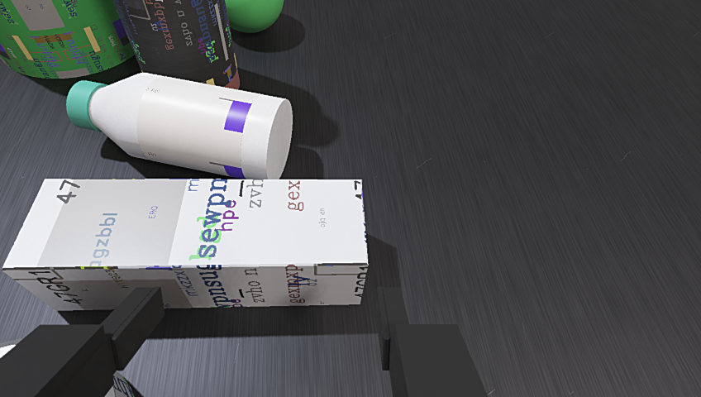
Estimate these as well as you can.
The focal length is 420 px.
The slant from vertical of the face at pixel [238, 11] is 2 deg.
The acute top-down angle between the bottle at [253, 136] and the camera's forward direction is 83 deg.
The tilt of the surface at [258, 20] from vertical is 15 deg.
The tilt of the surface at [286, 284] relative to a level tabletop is 90 deg.
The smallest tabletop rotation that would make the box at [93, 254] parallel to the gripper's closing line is 2 deg.
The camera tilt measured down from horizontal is 54 deg.
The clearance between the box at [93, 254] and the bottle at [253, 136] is 2 cm.
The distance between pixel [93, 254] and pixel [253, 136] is 10 cm.
